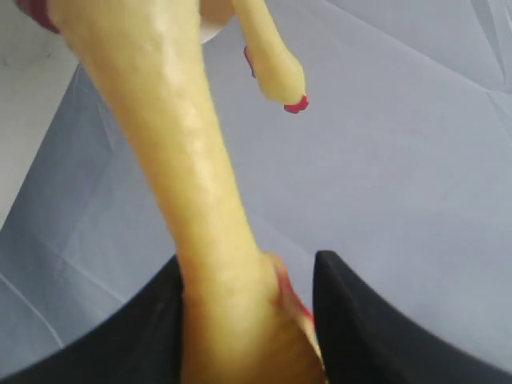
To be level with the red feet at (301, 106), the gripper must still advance 244 mm.
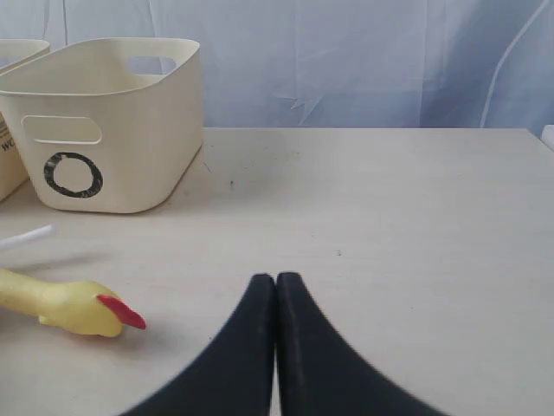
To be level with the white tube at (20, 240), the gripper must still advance 265 mm.
